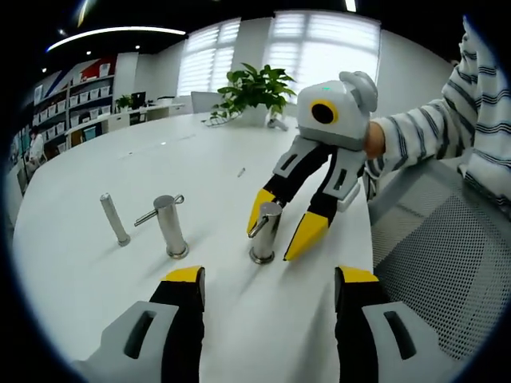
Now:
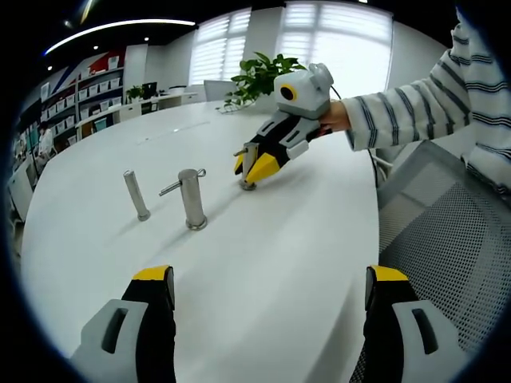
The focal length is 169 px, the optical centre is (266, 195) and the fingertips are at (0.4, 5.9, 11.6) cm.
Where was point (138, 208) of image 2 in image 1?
[117, 233]
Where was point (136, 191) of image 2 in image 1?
[113, 214]
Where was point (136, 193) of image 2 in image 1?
[114, 217]
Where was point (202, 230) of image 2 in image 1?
[183, 258]
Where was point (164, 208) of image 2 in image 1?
[145, 233]
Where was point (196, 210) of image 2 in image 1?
[176, 238]
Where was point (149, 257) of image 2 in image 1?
[131, 285]
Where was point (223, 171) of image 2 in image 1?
[207, 193]
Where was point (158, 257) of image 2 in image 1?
[140, 287]
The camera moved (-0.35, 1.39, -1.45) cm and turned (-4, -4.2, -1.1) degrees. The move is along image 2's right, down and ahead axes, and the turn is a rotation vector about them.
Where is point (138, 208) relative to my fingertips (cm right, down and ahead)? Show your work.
Same point in image 1: (117, 233)
Lens distortion: too large to triangulate
Estimated depth ≈ 15.5 cm
Right of the camera ≈ -15.0 cm
Down from the camera ≈ 1.6 cm
Offset = (right, down, depth) - fingertips = (-15.0, 1.6, 15.5) - (0.4, 5.9, 11.6) = (-15.4, -4.3, 3.9) cm
Between the fingers? no
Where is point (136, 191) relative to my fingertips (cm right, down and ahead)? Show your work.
Same point in image 1: (113, 214)
Lens distortion: too large to triangulate
Estimated depth ≈ 14.5 cm
Right of the camera ≈ -14.4 cm
Down from the camera ≈ -0.4 cm
Offset = (right, down, depth) - fingertips = (-14.4, -0.4, 14.5) - (0.4, 5.9, 11.6) = (-14.8, -6.3, 2.9) cm
Between the fingers? no
